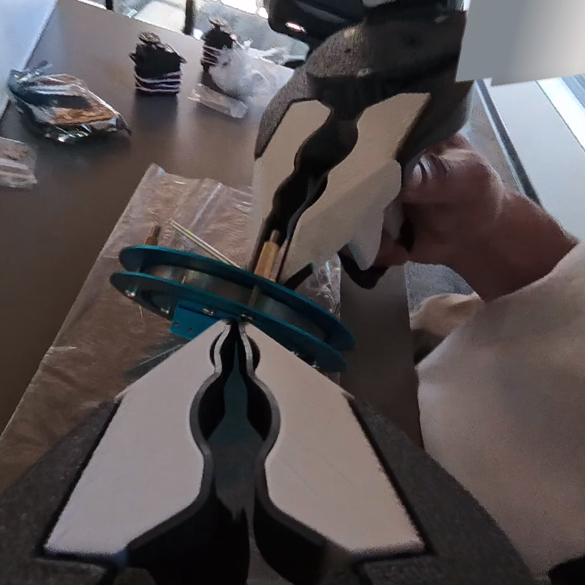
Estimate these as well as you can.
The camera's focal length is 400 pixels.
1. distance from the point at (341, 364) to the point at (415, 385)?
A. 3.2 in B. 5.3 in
B. 5.3 in
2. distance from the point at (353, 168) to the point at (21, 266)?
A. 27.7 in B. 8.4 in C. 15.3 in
B. 8.4 in
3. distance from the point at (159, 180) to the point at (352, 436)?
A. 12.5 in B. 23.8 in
A. 12.5 in
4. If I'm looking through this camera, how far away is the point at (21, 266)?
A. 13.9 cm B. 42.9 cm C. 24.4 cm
C. 24.4 cm
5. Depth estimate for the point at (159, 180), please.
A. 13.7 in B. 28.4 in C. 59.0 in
A. 13.7 in
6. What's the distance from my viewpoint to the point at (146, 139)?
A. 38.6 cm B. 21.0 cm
A. 38.6 cm
